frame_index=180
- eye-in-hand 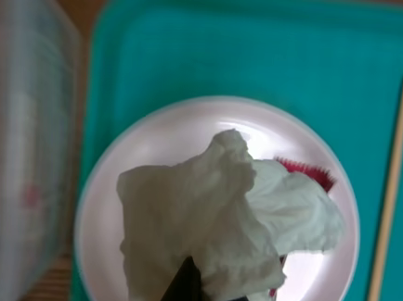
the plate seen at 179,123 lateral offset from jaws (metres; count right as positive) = -0.016
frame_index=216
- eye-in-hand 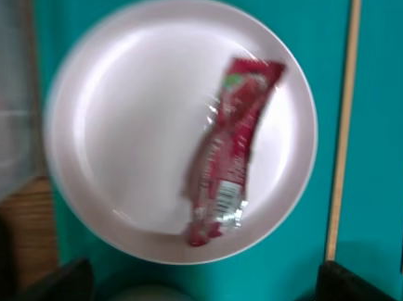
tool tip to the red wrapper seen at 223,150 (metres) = 0.136
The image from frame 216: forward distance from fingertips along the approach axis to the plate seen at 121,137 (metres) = 0.137
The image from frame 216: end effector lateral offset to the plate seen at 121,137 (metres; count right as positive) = -0.061
